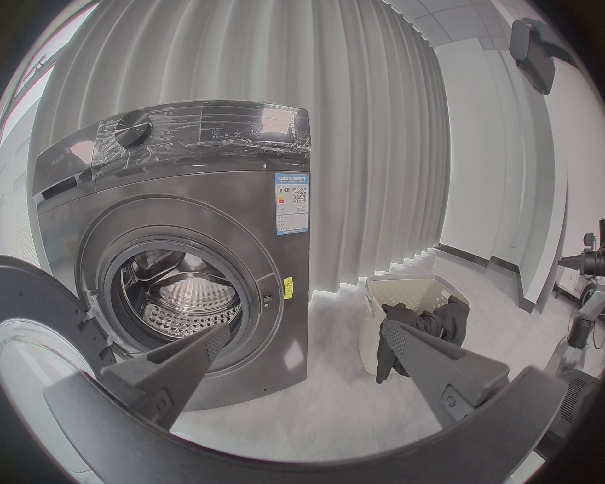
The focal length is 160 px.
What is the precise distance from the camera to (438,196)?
57.83 inches

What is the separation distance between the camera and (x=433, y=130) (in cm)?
113.9

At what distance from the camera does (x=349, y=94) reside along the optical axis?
0.66 m

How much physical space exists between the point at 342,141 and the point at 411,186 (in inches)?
32.67

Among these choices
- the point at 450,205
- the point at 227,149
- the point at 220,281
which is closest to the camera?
the point at 227,149

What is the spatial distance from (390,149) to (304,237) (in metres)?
1.05

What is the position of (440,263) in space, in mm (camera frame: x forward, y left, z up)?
(1460, -1530, -236)

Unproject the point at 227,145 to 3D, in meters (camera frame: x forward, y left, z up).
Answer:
(0.210, 0.111, 0.144)

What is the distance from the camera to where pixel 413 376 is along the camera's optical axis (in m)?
0.06

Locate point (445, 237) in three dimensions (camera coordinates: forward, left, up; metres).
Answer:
(1.741, -1.908, 0.060)

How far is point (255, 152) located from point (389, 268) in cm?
141.1

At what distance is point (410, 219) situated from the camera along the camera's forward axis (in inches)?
50.02

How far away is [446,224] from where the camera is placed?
1698 millimetres

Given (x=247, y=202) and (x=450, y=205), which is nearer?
(x=247, y=202)

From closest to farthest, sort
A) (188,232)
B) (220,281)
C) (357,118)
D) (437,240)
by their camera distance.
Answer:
(188,232)
(220,281)
(357,118)
(437,240)

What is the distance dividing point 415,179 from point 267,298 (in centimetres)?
147.0

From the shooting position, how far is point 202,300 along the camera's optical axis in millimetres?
523

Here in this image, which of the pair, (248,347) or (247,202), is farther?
(248,347)

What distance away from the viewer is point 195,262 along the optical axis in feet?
1.66

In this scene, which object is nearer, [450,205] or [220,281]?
[220,281]

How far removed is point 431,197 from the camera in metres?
1.37

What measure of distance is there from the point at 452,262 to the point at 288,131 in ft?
7.11

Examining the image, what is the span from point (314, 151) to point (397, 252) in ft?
3.87
